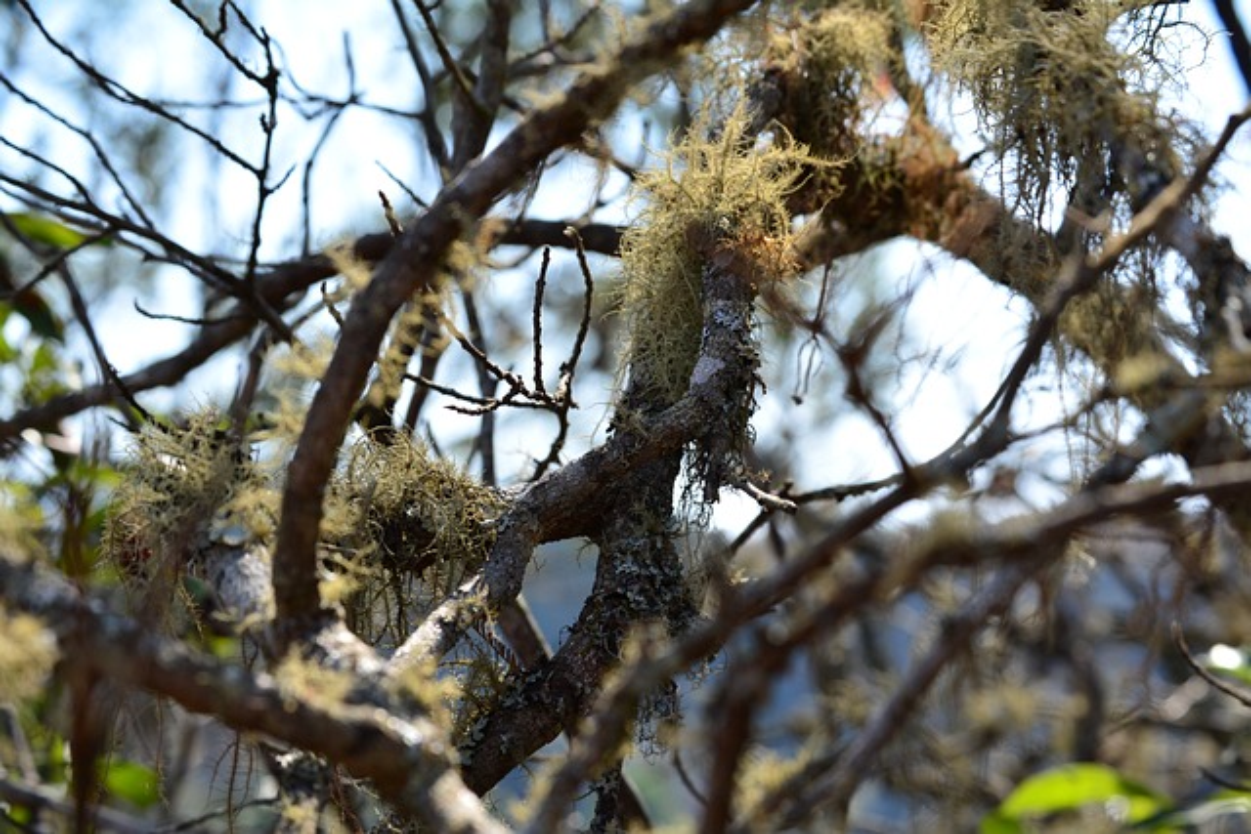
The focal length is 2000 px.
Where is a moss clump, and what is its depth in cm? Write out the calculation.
Position in the image: (687, 215)
Edge pixels: (632, 387), (745, 110)
Apparent size = sqrt((745 - 632)^2 + (387 - 110)^2) = 299 px
Actual size ≈ 12.0 cm
Distance = focal length * actual size / apparent size = 2000 * 12.0 / 299 = 80.3 cm
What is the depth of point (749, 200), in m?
0.79
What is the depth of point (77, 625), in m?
0.54
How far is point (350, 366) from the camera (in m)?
0.57
